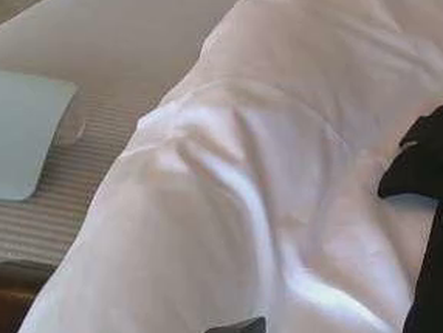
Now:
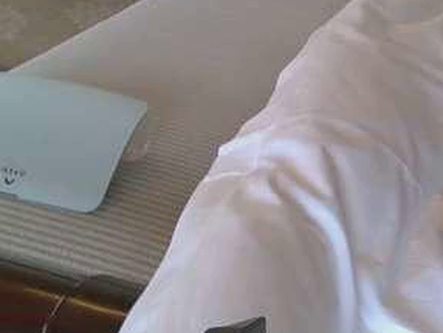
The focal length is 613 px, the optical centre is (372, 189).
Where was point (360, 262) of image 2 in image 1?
[280, 224]
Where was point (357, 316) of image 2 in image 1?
[277, 278]
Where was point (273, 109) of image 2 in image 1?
[191, 77]
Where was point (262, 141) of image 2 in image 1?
[177, 110]
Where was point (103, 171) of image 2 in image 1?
[34, 157]
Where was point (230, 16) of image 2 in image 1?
out of view
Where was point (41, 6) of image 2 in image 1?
out of view
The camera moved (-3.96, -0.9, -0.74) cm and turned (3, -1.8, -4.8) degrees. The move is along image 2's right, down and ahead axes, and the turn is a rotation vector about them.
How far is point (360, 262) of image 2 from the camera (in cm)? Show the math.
In image 1: (280, 224)
Lens distortion: small
Without the rotation = (280, 224) rotated by (-3, 1.8, 4.8) degrees = (295, 249)
Parallax in x = 295 − 360 = -65 px
Pixels from centre = 295 − 372 = -77 px
Depth = (focal length × move right − pixels from centre × move ahead) / parallax = (613 × (-3.96) − (-77) × (-0.74)) / (-65) = (-2427.48 − 56.98) / (-65) = -2484.46 / (-65) = 38.2 cm
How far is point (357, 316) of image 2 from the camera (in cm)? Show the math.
In image 1: (277, 278)
Lens distortion: small
Without the rotation = (277, 278) rotated by (-3, 1.8, 4.8) degrees = (287, 303)
Parallax in x = 287 − 357 = -70 px
Pixels from centre = 287 − 372 = -85 px
Depth = (focal length × move right − pixels from centre × move ahead) / parallax = (613 × (-3.96) − (-85) × (-0.74)) / (-70) = (-2427.48 − 62.9) / (-70) = -2490.38 / (-70) = 35.6 cm
